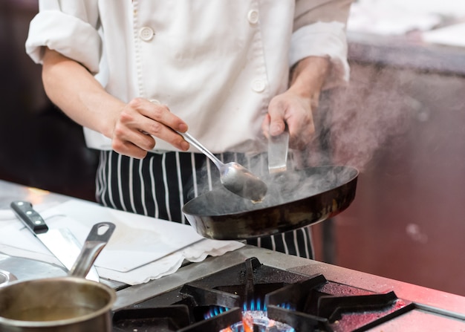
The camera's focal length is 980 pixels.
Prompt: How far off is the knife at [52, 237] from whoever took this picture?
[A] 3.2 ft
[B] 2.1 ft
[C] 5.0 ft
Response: [C]

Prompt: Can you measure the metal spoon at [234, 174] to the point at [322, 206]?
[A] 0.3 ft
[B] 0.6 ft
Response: [B]

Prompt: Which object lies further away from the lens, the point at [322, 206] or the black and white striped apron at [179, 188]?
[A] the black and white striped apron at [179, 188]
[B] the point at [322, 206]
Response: [A]

